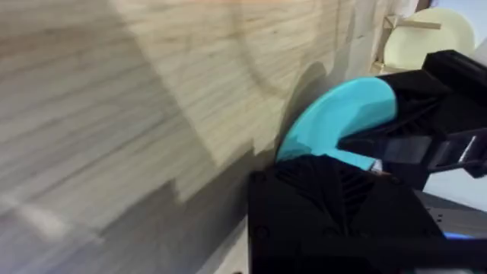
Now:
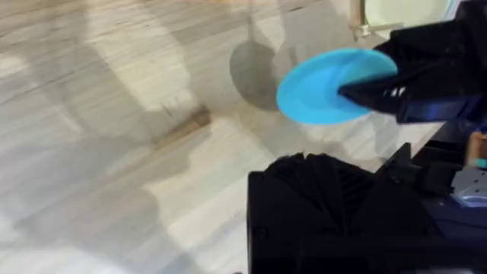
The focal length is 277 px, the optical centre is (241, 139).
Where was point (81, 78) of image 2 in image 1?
[177, 136]
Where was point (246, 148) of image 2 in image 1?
hidden
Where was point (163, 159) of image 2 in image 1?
[231, 255]
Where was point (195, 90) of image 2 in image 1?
hidden
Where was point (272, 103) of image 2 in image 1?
hidden
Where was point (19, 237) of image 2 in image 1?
out of view
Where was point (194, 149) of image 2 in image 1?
hidden
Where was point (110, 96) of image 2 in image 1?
[206, 166]
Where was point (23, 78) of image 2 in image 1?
[52, 150]
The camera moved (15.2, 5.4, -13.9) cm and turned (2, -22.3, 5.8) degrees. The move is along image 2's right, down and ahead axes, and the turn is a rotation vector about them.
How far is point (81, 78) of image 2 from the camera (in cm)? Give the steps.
Match in image 1: (177, 136)
Lens distortion: small
Without the rotation = (177, 136) rotated by (-2, 22.3, -5.8) degrees = (287, 147)
Parallax in x = 287 - 81 = 206 px
Pixels from centre = 287 - 241 = 46 px
Depth = (focal length * move right - pixels from centre * move ahead) / parallax = (277 * 15.2 - 46 * (-13.9)) / 206 = (4210.4 - (-639.4)) / 206 = 4849.8 / 206 = 23.5 cm
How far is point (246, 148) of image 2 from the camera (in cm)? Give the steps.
Match in image 1: hidden, so can't triangulate
Estimated depth ~ 36.9 cm
